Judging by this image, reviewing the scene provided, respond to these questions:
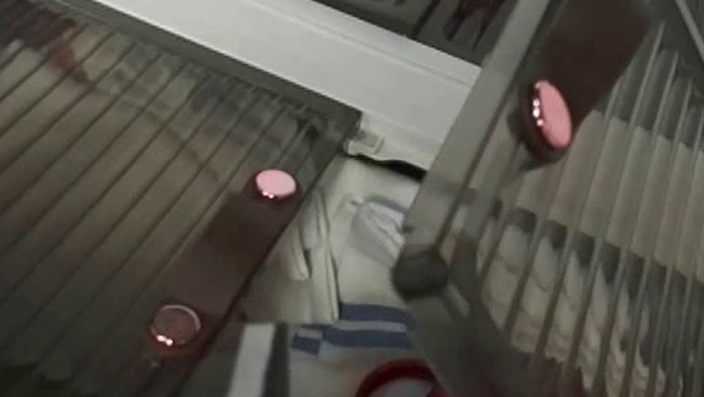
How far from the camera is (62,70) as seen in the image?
0.391 m

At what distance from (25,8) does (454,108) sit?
18.6 centimetres

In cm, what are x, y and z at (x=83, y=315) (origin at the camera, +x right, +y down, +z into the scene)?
(-8.4, 3.6, 29.9)

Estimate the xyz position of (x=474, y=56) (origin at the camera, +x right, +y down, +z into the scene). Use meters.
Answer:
(0.055, -0.064, 0.439)

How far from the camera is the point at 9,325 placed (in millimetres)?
291

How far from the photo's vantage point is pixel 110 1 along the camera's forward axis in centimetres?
42.1

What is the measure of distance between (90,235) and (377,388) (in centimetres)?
16.6

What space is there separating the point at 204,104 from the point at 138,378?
5.45 inches

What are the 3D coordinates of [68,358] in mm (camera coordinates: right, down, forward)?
(-84, 48, 285)

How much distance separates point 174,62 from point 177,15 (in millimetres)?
30

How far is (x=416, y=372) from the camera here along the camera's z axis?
43.3 centimetres

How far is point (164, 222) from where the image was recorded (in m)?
0.337

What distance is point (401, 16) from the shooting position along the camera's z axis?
0.440 meters

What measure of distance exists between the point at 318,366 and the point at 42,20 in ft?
0.629

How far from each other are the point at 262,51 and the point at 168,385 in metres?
0.174

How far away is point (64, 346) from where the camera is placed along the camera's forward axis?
0.289 metres

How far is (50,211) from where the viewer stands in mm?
332

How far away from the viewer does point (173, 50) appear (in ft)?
1.336
